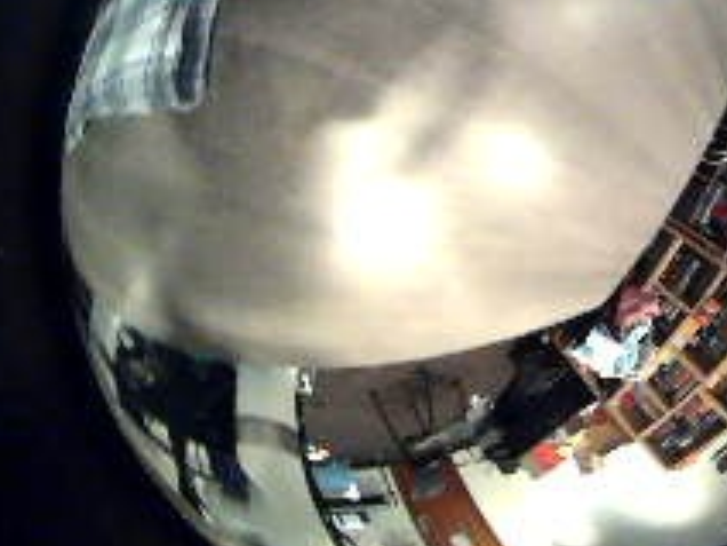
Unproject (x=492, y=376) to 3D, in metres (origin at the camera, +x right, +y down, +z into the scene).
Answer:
(1.055, 1.019, 2.245)

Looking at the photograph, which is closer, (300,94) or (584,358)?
(300,94)

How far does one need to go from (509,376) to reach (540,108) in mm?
2776

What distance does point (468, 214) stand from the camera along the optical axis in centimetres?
20.5

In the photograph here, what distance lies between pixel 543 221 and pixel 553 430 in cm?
254.7

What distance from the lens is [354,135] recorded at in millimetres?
166

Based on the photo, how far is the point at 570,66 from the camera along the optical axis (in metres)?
0.11

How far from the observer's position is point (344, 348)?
32.0 cm

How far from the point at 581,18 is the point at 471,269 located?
25.3 cm

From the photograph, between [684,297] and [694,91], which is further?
[684,297]

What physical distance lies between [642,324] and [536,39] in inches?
57.89

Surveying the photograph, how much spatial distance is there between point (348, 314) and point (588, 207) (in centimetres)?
28.1

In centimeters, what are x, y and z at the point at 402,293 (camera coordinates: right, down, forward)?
(3.7, 2.0, 26.4)

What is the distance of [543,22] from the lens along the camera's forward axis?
9.2 centimetres

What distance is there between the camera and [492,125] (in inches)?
5.95

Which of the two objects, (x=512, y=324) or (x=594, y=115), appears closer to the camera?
(x=594, y=115)

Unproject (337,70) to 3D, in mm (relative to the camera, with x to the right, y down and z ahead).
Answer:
(-30, -115, 139)

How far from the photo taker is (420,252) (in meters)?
0.23

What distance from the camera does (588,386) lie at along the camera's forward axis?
5.403ft

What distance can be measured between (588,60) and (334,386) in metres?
2.19

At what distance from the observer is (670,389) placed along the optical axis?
3.047 feet
